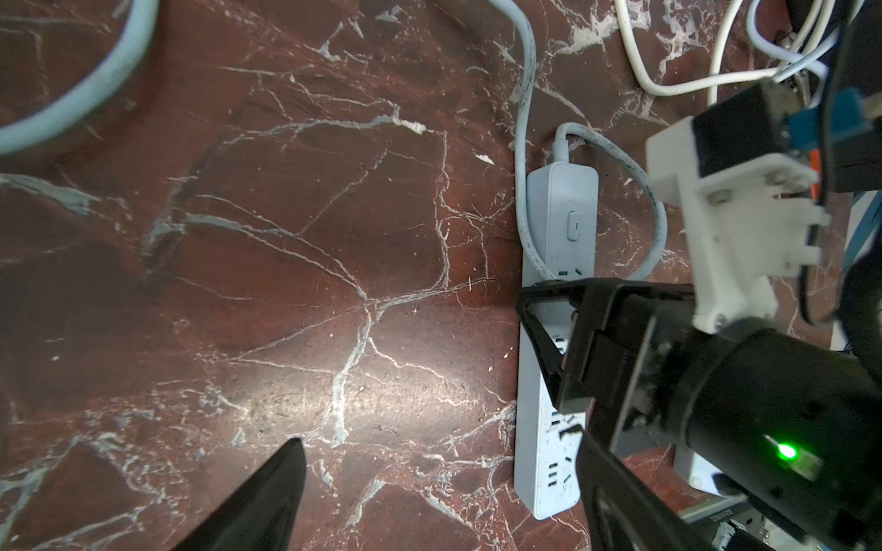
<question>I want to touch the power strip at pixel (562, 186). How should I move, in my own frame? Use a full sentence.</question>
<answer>Expressed in the hand's own frame, the displacement to the power strip at pixel (562, 186) is 8.0 cm to the right, 4.5 cm up and 14.2 cm forward.</answer>
